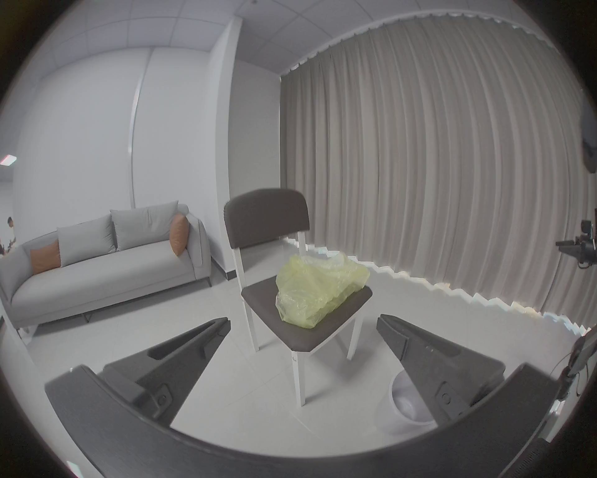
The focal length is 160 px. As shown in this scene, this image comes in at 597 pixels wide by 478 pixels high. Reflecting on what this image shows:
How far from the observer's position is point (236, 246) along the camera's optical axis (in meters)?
0.56

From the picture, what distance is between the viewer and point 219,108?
1.04m

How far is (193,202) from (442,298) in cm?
263.4

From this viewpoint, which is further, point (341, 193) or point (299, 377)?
point (341, 193)

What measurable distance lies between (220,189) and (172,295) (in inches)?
40.52

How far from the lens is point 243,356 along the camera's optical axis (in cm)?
70.5

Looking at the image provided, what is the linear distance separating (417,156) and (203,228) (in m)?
1.95

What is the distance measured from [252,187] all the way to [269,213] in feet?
5.73

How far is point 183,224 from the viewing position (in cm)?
103.6

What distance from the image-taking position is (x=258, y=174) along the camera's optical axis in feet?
7.21

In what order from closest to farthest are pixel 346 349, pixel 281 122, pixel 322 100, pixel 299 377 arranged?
1. pixel 299 377
2. pixel 346 349
3. pixel 322 100
4. pixel 281 122

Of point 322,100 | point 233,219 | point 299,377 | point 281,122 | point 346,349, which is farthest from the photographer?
point 281,122

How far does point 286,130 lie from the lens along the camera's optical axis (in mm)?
2168

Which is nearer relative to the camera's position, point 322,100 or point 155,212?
point 155,212

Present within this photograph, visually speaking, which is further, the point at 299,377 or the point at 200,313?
the point at 200,313

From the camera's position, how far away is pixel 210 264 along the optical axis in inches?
50.14

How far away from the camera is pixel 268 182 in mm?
2334

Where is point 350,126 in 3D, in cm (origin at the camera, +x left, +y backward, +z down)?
(-55.4, -147.8, -123.3)

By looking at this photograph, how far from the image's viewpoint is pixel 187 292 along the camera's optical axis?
1229 millimetres

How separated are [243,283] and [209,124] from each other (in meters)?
1.44

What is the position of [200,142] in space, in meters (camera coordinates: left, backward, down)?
(0.997, -1.322, -0.996)

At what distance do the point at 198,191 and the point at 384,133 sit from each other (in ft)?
6.60

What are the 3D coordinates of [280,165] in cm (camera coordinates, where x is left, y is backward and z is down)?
(28.5, -240.5, -117.8)
